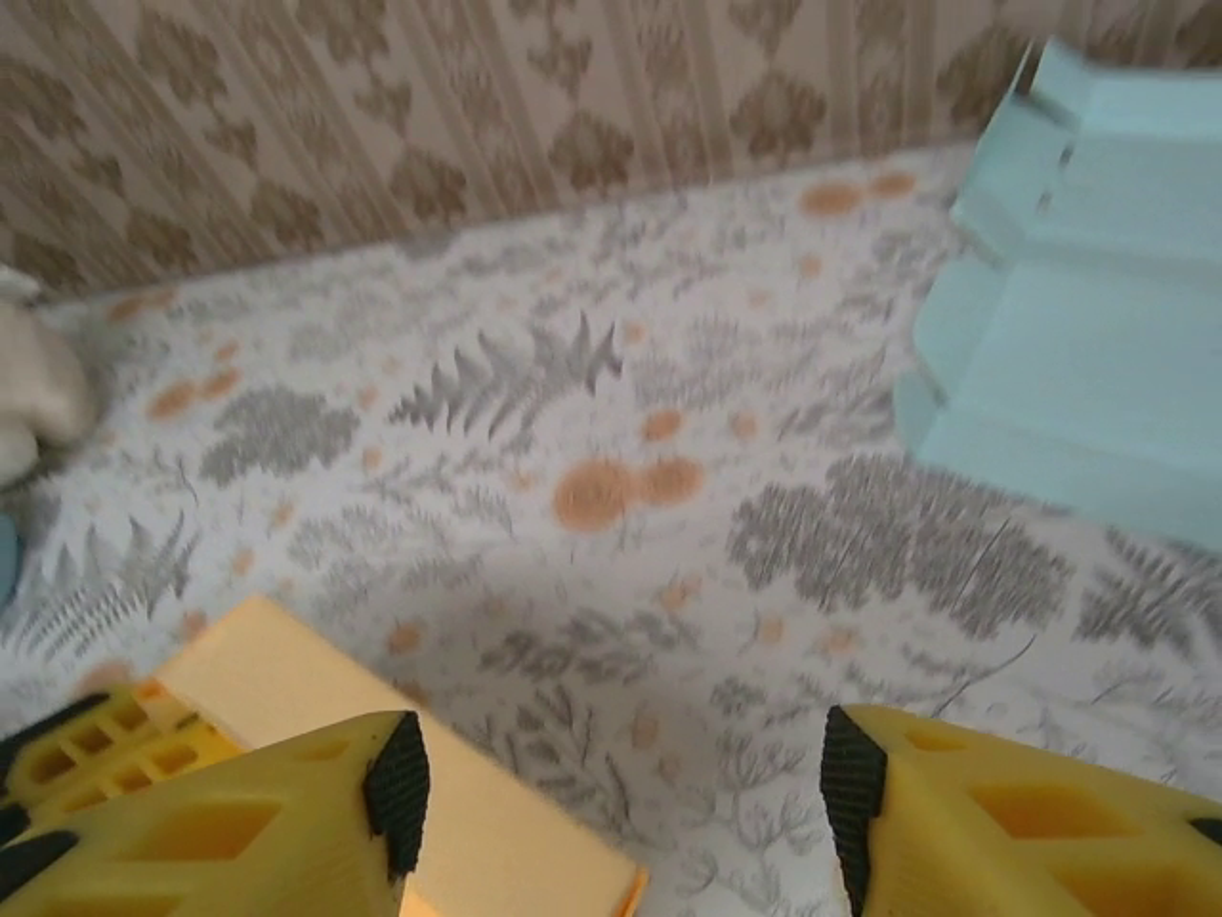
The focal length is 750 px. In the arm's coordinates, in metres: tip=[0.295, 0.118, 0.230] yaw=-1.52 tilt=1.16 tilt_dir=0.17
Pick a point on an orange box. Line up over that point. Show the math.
Orange box: at (287, 669)
Spot straight below the gripper: below the image
Offset right in the image: about -0.127 m
Offset up in the image: about 0.065 m
Image right, in the arm's axes = (cos(yaw), sin(yaw)) = (cos(-1.52), sin(-1.52)) = (0.051, -0.999)
Image up, in the arm's axes = (-sin(yaw), cos(yaw)) = (0.999, 0.051)
Move = offset right * image right + offset up * image up = -0.127 * (0.051, -0.999) + 0.065 * (0.999, 0.051) = (0.058, 0.130) m
New position = tip + move = (0.295, 0.118) + (0.058, 0.130) = (0.353, 0.248) m
Length of the move = sqrt(0.058^2 + 0.130^2) = 0.142 m
Lined up before the move (within 0.02 m)? 0.142 >= 0.02, so no
